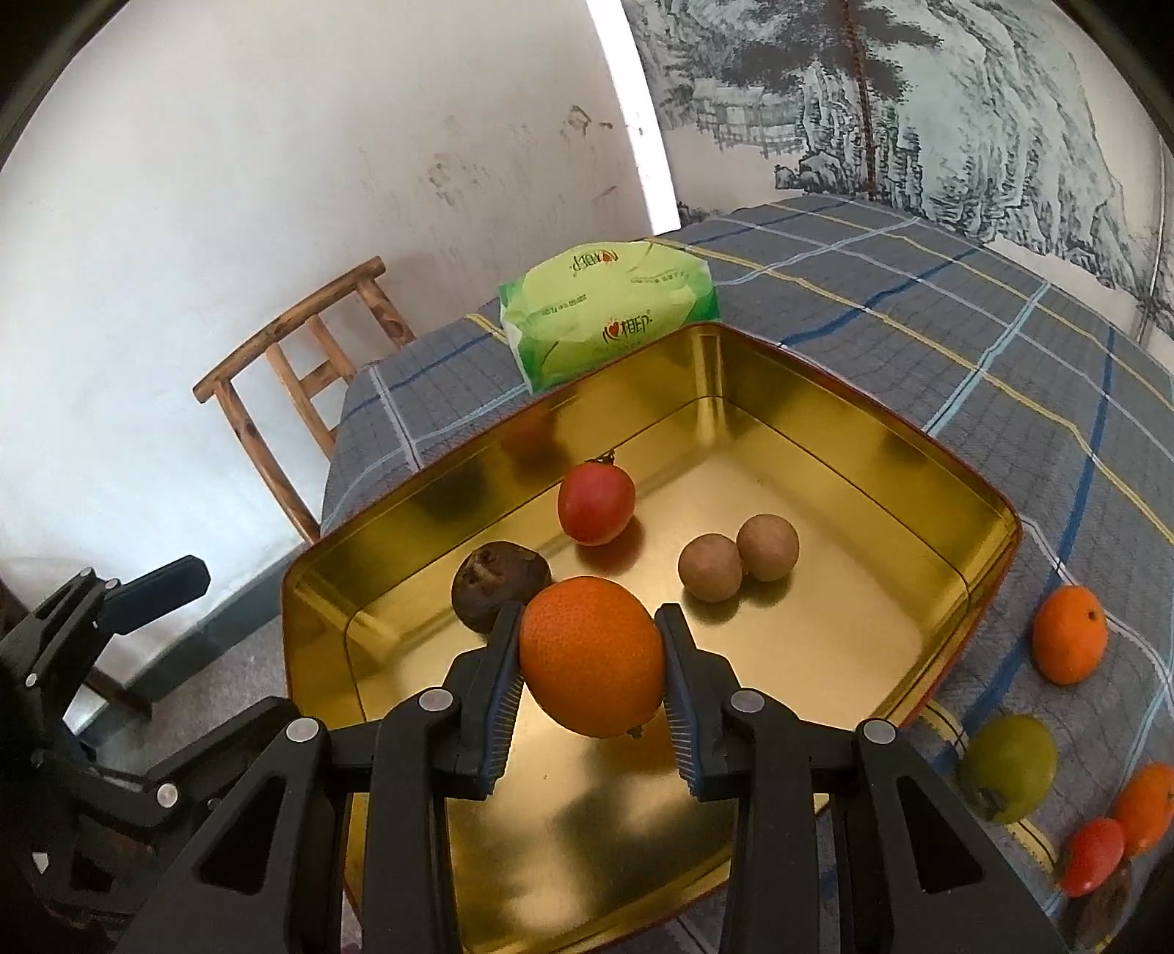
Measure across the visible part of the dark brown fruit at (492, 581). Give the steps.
Physical span: about 3.9 cm
Endpoints: (455, 612), (532, 550)
Span in the image = sqrt((532 - 455)^2 + (612 - 550)^2) = 99 px
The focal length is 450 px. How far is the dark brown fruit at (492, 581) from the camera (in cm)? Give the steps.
Depth = focal length * physical span / span in the image = 450 * 3.9 / 99 = 17.7 cm
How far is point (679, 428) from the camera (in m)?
0.231
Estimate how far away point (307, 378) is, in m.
0.651
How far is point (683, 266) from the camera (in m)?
0.257
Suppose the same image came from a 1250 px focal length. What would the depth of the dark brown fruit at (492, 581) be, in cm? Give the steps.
Depth = focal length * physical span / span in the image = 1250 * 3.9 / 99 = 49.2 cm
